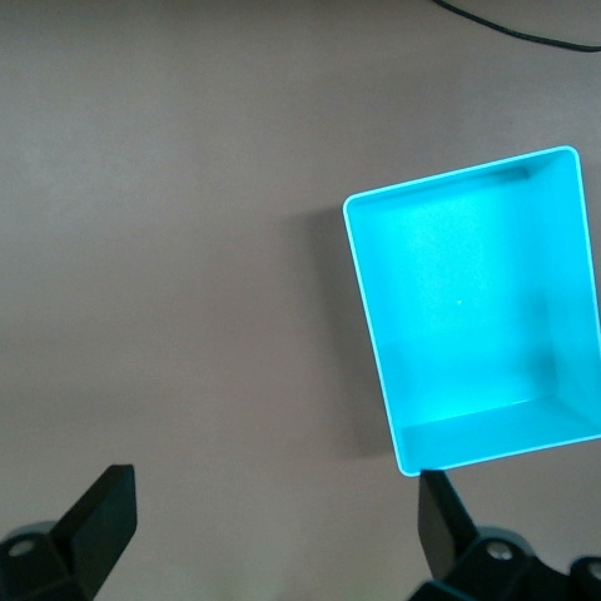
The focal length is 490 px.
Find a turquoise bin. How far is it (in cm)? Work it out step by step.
Position in the image: (473, 257)
Opposite edges: (371, 336), (595, 288)
Span in the image = √((595 - 371)² + (336 - 288)²) = 229 px
Actual span ≈ 25.5 cm
Distance from the camera = focal length × actual span / span in the image = 490 × 25.5 / 229 = 54.6 cm
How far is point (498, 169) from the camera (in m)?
0.562
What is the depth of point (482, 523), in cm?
66.3
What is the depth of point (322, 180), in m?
0.584
